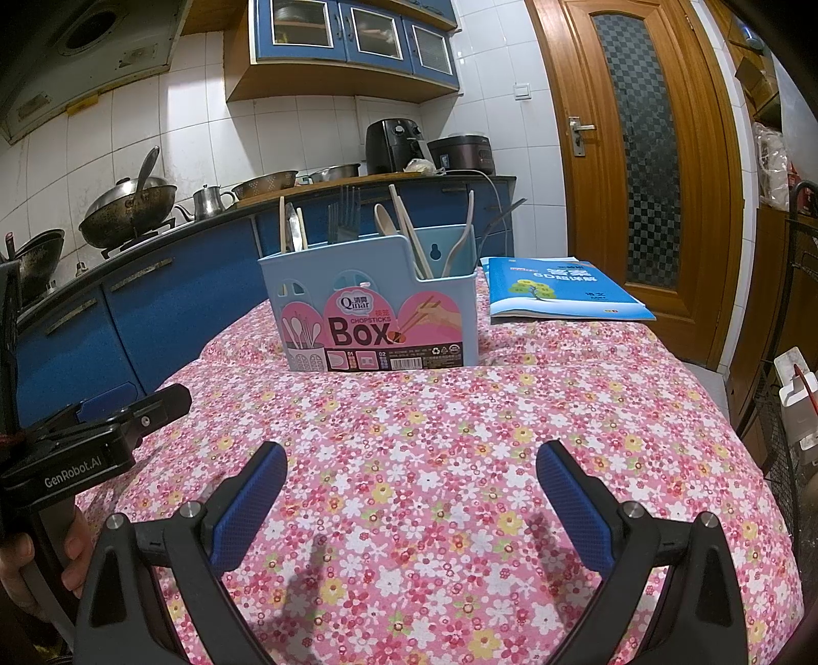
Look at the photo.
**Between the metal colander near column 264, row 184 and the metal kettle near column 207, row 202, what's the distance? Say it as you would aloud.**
twenty-six centimetres

